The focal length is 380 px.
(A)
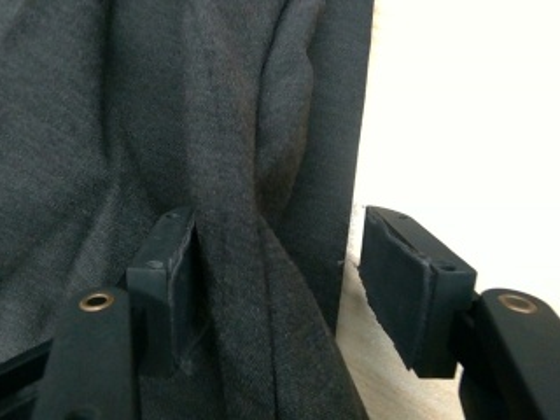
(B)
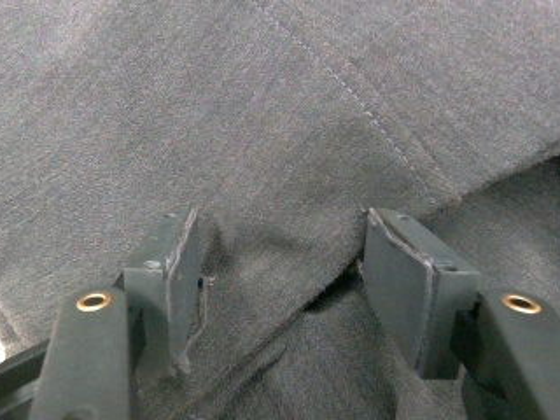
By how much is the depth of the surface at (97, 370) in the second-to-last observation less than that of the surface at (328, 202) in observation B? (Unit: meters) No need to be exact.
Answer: 0.05m
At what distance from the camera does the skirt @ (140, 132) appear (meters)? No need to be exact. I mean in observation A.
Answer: 0.12m
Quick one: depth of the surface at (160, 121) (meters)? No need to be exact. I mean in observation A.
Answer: 0.12m
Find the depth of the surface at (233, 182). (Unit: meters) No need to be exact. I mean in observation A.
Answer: 0.10m
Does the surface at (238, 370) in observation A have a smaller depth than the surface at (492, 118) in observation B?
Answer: yes
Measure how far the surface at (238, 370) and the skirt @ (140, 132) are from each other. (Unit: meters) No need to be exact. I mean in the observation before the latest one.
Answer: 0.08m
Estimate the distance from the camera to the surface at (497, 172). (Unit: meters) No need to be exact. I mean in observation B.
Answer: 0.10m
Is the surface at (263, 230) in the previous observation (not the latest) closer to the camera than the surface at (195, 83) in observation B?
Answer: yes
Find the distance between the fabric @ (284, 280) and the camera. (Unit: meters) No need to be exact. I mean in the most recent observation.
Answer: 0.10m
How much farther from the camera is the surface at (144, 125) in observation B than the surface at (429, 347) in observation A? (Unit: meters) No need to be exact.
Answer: 0.04m
